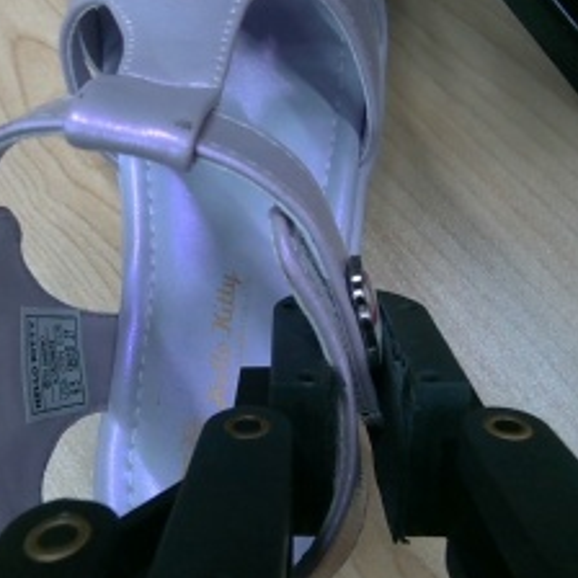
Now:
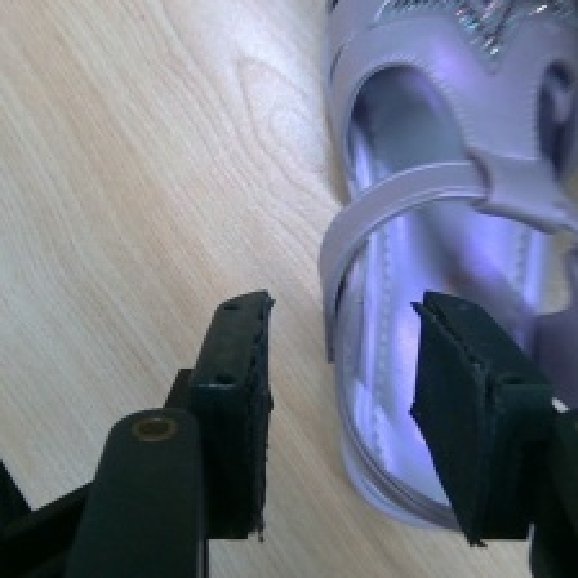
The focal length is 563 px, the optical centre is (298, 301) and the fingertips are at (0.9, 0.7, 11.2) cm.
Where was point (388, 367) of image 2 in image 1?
[147, 394]
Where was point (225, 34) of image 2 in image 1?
out of view
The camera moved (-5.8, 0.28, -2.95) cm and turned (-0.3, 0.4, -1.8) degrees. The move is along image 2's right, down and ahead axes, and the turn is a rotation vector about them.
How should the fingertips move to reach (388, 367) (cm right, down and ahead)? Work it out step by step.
Same point in image 1: (147, 394)
Lens distortion: small
Without the rotation = (147, 394) rotated by (0.3, -0.4, 1.8) degrees = (140, 386)
Shift in x = 140 - 388 = -248 px
Pixels from centre = 140 - 298 = -158 px
Depth = (focal length * move right - pixels from centre * move ahead) / shift = (563 * (-5.8) - (-158) * (-2.95)) / (-248) = (-3265.4 - 466.1) / (-248) = -3731.5 / (-248) = 15.0 cm
Right of the camera = (x - centre x) * depth / focal length = (388 - 298) * 15.0 / 563 = 2.4 cm
Down from the camera = (y - centre y) * depth / focal length = (367 - 301) * 15.0 / 563 = 1.8 cm
From the fingertips = (right, down, depth) - fingertips = (2.4, 1.8, 15.0) - (0.9, 0.7, 11.2) = (1.5, 1.1, 3.8) cm
If I closed now, would that point be between the fingertips? no
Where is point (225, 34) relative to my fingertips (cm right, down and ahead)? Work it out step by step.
Same point in image 1: out of view, so can't triangulate
Estimated depth ≈ 18.4 cm
Right of the camera = (x - centre x) * depth / focal length = (225 - 298) * 18.4 / 563 = -2.4 cm
Down from the camera = (y - centre y) * depth / focal length = (34 - 301) * 18.4 / 563 = -8.7 cm
From the fingertips = (right, down, depth) - fingertips = (-2.4, -8.7, 18.4) - (0.9, 0.7, 11.2) = (-3.3, -9.4, 7.2) cm
If I closed now, would that point be between the fingertips? no
